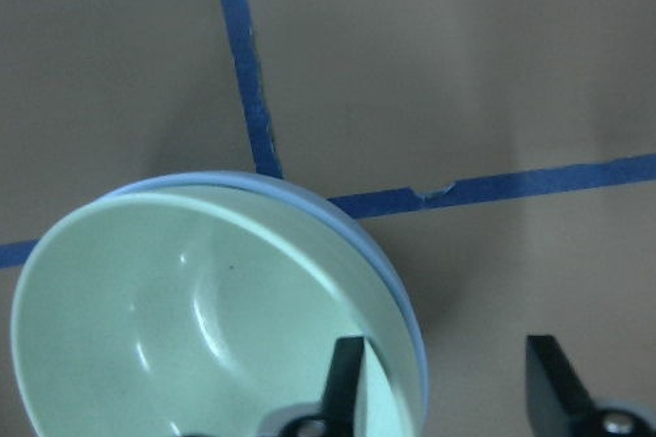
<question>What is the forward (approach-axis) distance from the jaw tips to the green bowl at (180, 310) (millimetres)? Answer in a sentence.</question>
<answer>For the fingertips to be even with the green bowl at (180, 310), the arm must advance 75 millimetres.</answer>
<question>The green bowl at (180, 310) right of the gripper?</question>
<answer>nope</answer>
